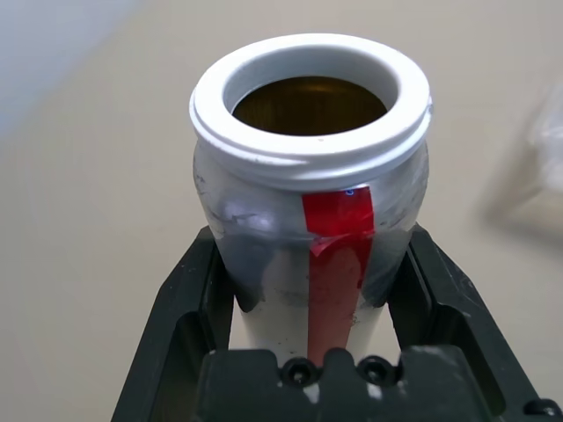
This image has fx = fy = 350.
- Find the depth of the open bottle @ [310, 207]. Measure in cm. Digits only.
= 6.7
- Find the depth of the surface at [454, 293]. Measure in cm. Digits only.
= 8.0
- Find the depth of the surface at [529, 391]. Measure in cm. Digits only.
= 6.2
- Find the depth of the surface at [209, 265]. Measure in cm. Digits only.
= 9.2
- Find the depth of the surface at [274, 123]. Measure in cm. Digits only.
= 9.8
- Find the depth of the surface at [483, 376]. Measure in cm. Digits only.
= 6.7
